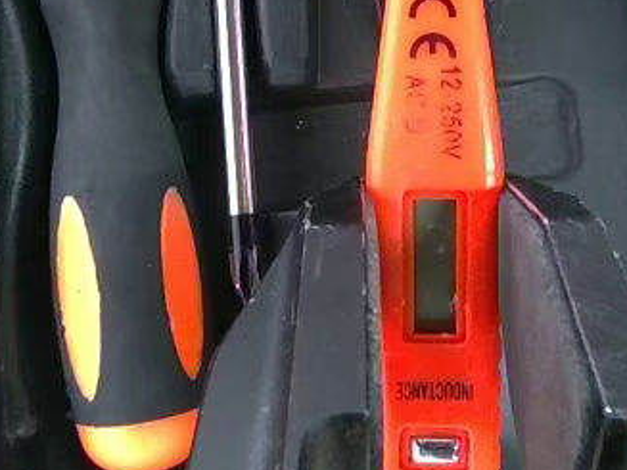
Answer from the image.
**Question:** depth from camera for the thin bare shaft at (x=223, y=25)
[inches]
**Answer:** Roughly 4.9 in from the viewpoint.

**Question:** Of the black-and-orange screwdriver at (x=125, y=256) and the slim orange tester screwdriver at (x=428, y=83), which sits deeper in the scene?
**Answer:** The black-and-orange screwdriver.

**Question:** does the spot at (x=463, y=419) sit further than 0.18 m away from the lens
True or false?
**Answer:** False.

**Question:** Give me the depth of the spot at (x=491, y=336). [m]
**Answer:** Maybe 0.094 m.

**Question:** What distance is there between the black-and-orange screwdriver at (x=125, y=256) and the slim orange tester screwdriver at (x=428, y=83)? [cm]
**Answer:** Somewhere around 5.7 cm.

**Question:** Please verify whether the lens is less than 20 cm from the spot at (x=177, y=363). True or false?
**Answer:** True.

